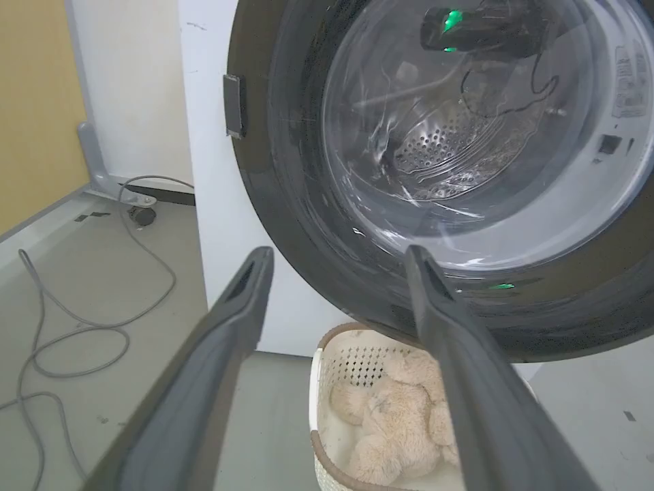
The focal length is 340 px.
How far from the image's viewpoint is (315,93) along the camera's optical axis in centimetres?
36.2

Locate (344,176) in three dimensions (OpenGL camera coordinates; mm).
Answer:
(22, 88, -427)

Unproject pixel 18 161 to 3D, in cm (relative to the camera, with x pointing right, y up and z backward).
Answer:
(-72.2, 19.7, -77.8)

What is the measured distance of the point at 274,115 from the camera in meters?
0.358

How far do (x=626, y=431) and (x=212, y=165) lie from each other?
2.876ft

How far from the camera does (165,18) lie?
811 millimetres

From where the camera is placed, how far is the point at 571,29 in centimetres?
32.1

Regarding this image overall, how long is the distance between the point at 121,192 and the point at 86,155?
0.441ft

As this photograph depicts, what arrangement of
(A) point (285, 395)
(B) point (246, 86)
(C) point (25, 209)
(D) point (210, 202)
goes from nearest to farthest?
(B) point (246, 86), (D) point (210, 202), (A) point (285, 395), (C) point (25, 209)

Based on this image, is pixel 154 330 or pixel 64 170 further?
pixel 64 170

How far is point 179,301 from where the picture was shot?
777 mm

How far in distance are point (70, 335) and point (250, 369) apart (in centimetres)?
37.2

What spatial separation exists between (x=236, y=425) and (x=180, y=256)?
1.621ft

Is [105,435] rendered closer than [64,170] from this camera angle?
Yes

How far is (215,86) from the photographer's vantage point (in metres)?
0.369

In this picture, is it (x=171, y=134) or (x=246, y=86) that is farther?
(x=171, y=134)

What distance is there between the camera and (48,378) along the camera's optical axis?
601 mm

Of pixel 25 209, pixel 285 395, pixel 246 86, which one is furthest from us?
pixel 25 209

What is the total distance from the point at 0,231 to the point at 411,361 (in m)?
0.942

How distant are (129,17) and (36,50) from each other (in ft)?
0.733

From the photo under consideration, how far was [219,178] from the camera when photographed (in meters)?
0.438

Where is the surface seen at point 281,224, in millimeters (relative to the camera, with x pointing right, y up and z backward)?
(-58, 26, -427)

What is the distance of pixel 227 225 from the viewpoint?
481 millimetres
